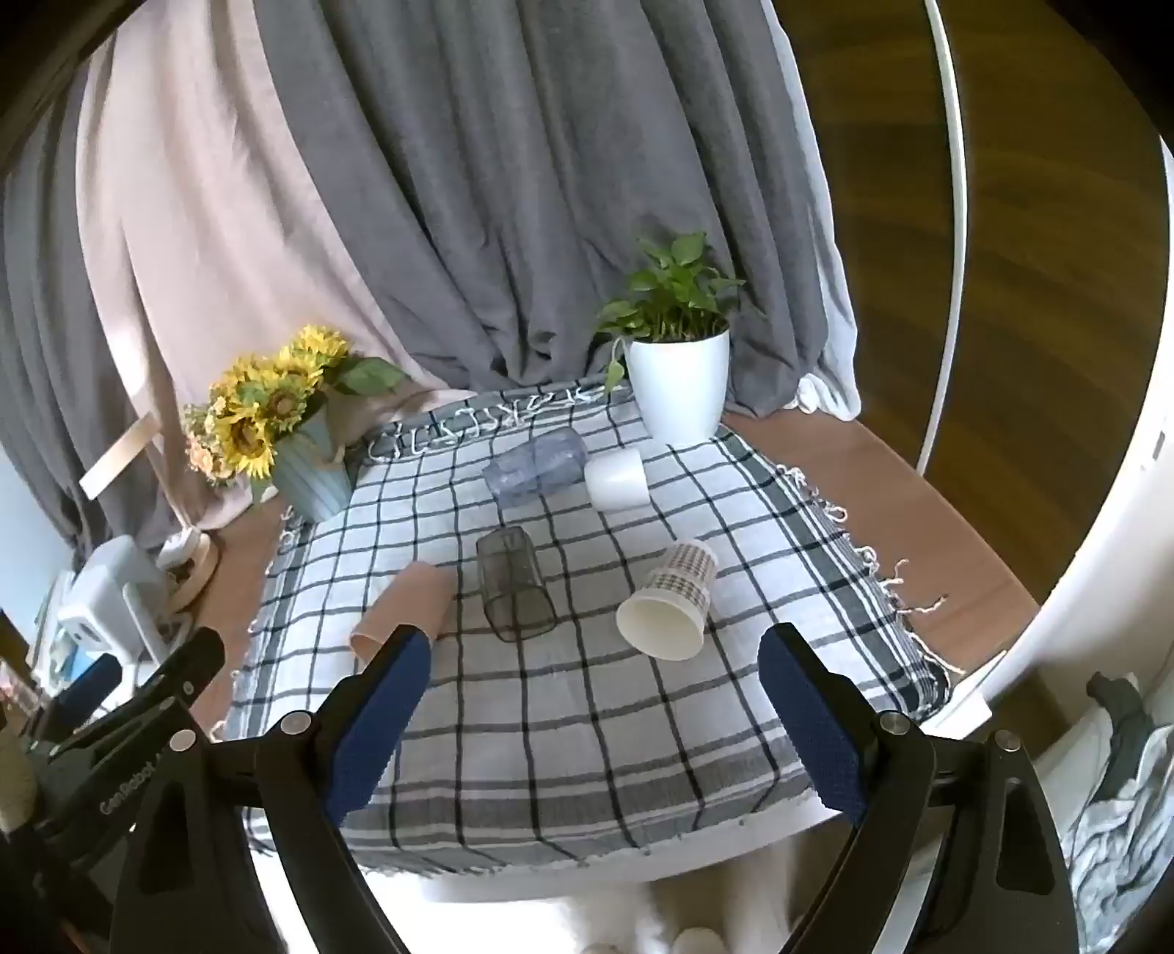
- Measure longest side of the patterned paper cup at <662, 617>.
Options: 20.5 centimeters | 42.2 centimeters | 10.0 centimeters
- 10.0 centimeters
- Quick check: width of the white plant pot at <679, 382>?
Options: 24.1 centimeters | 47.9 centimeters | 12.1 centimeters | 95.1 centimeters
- 12.1 centimeters
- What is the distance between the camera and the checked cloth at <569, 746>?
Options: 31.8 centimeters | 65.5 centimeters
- 31.8 centimeters
